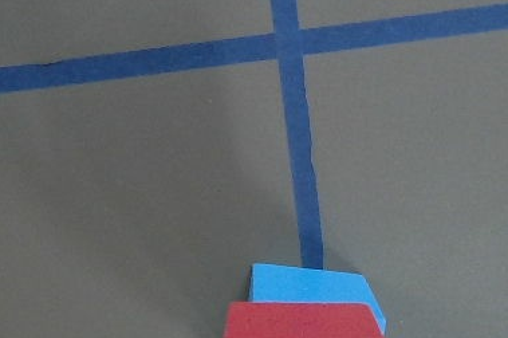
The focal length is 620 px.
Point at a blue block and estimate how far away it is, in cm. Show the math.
Position in the image: (274, 282)
Endpoints: (252, 275), (378, 305)
Span in pixels = sqrt((378 - 252)^2 + (305 - 275)^2) = 130 px
True span ≈ 5.2 cm
Depth = focal length * true span / span in pixels = 620 * 5.2 / 130 = 24.8 cm
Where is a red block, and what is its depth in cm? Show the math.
Position in the image: (280, 333)
Endpoints: (225, 335), (380, 332)
Span in pixels = sqrt((380 - 225)^2 + (335 - 332)^2) = 155 px
True span ≈ 4.9 cm
Depth = focal length * true span / span in pixels = 620 * 4.9 / 155 = 19.6 cm
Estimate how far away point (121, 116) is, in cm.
25.2
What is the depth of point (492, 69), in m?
0.25
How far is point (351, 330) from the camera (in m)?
0.20
